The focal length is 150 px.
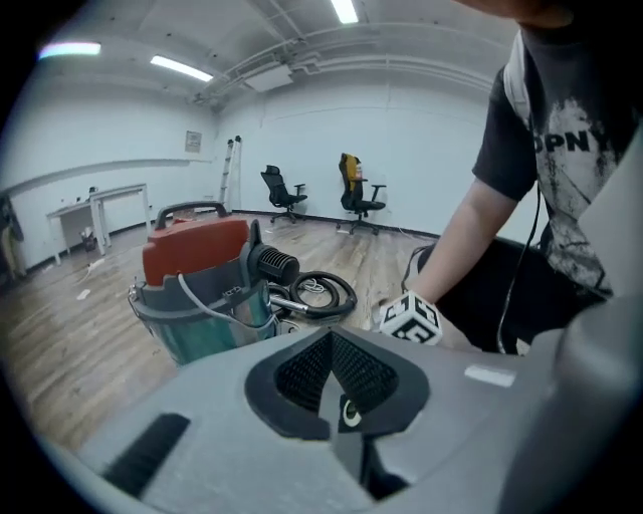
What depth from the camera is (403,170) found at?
2146 mm

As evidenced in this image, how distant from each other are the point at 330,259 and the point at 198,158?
4.919 metres

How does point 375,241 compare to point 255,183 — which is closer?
point 375,241

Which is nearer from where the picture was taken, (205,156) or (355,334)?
(355,334)

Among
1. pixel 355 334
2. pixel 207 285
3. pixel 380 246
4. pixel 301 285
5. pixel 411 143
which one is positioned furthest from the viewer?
pixel 411 143

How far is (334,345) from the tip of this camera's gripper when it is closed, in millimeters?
16

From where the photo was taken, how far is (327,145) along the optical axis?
7.998ft

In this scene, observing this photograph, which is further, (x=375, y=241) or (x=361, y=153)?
(x=361, y=153)

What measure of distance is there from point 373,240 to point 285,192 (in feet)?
6.215

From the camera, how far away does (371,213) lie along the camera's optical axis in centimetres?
256.3

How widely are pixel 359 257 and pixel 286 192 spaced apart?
2.153 meters

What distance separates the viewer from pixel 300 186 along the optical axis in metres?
2.832

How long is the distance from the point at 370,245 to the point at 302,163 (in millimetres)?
2213

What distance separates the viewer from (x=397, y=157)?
210.7 centimetres

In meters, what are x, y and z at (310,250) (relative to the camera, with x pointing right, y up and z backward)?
(-0.144, 0.043, -1.400)

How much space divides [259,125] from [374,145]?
8.793 feet

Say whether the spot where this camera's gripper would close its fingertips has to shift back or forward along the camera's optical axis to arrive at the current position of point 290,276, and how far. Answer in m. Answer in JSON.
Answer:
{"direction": "forward", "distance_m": 0.126}

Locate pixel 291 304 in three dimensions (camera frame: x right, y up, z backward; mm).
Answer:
(-145, -209, -612)

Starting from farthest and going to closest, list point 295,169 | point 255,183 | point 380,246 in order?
point 255,183 > point 295,169 > point 380,246

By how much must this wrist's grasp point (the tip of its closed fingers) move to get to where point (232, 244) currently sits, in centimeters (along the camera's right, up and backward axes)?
(-16.9, 7.2, -12.7)

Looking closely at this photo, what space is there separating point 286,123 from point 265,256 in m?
3.644

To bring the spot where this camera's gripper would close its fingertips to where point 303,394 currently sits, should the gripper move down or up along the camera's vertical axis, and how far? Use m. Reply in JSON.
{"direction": "down", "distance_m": 0.024}

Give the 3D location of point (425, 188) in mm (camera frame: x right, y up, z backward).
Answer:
(1612, 1093, -2111)

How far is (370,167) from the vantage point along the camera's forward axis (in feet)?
7.613

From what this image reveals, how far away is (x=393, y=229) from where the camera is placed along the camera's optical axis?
250.1cm

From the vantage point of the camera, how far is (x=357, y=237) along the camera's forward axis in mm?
1940

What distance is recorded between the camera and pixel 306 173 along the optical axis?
274.4 cm
